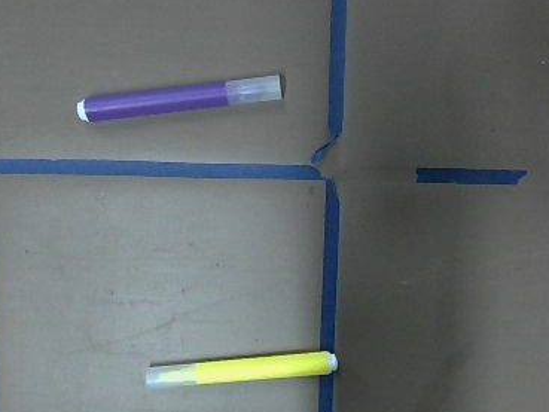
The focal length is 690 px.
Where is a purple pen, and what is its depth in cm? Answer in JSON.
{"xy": [98, 107], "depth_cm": 44.6}
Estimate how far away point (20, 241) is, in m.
0.470
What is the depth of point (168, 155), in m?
0.461
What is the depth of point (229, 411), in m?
0.492
